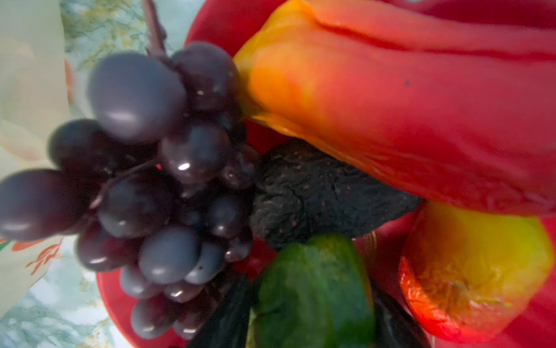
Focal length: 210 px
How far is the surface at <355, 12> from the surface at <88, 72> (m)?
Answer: About 0.198 metres.
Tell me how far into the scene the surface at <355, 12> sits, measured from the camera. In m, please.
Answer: Its depth is about 0.057 metres.
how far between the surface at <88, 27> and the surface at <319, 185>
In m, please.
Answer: About 0.195 metres apart.
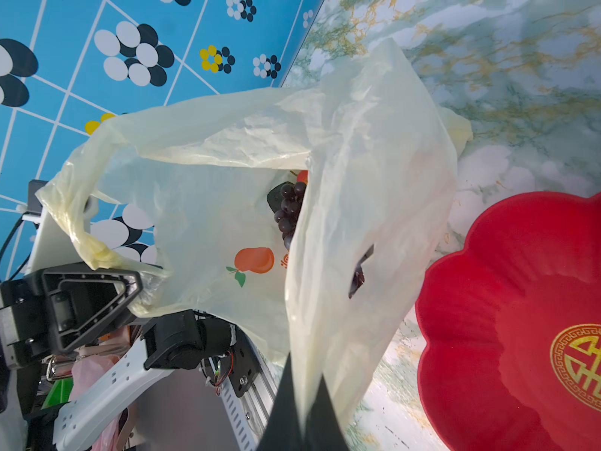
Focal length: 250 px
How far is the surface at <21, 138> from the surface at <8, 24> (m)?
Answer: About 0.156 metres.
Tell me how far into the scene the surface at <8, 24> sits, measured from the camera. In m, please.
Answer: Its depth is about 0.353 metres.
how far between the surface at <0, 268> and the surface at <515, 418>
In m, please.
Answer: About 0.824 metres apart.
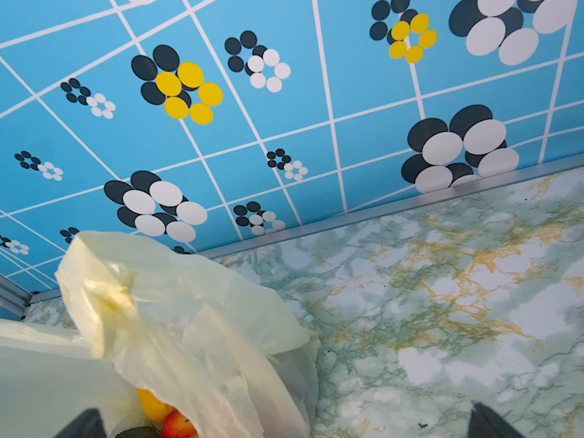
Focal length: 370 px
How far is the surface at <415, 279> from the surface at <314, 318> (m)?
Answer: About 0.146 metres.
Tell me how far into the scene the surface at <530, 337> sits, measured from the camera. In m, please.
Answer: Its depth is about 0.406 metres.
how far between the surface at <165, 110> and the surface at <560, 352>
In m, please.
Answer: About 0.543 metres apart.
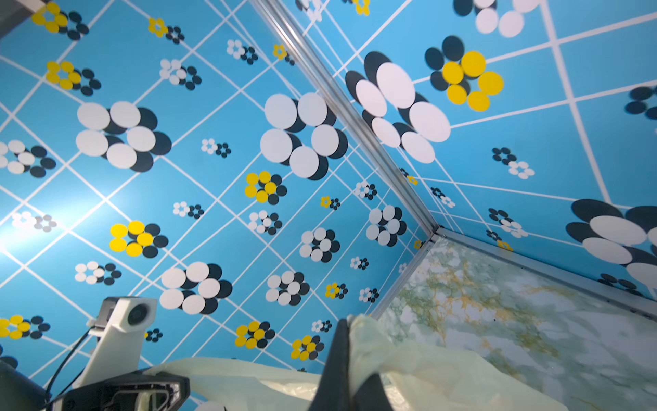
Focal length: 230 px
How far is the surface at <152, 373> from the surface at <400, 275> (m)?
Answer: About 0.675 metres.
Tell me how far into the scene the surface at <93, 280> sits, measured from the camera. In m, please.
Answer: Its depth is about 0.477 metres.
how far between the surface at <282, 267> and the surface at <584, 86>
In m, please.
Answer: About 0.642 metres apart.
